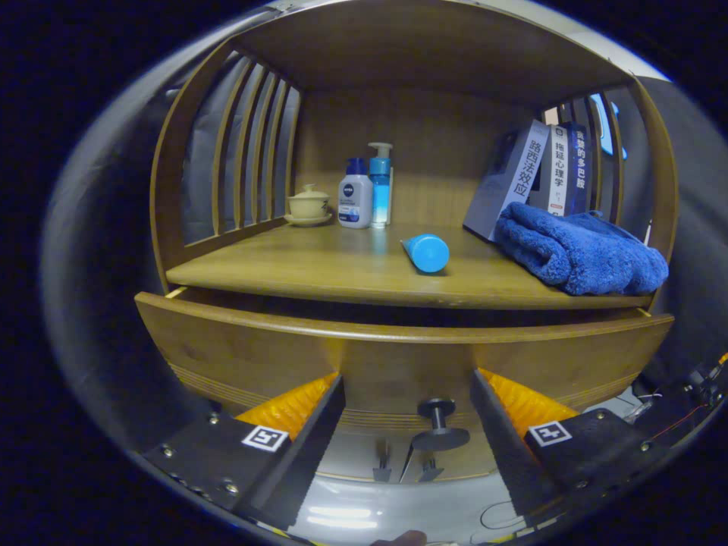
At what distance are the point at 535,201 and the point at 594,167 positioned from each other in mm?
135

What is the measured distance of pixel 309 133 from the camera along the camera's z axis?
0.454 metres

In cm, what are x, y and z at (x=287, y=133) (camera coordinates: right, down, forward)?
(-17.4, -32.9, 42.0)

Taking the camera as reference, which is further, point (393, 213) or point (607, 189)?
point (393, 213)

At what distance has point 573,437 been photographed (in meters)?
0.040

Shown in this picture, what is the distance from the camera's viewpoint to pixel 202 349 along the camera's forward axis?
0.156 m

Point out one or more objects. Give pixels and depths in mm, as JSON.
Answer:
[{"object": "blue tube", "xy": [426, 252], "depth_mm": 200}, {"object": "folded blue towel", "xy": [582, 254], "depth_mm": 138}, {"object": "countertop", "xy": [343, 273], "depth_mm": 207}, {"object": "drawer", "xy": [403, 353], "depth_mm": 133}, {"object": "lidded cup", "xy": [309, 203], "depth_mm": 415}]

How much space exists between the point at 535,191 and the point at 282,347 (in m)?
0.430

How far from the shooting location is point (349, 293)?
17.4 cm

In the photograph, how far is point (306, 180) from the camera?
1.626 feet

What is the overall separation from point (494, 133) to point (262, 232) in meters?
0.519

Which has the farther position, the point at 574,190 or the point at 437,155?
the point at 437,155

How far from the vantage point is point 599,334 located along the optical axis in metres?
0.114

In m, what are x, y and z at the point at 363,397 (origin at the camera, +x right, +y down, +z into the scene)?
(-0.004, 0.094, 0.146)

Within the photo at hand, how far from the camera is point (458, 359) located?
0.130m

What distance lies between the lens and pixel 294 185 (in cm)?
49.8

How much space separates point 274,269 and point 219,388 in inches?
5.30

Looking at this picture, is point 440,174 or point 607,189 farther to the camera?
point 440,174
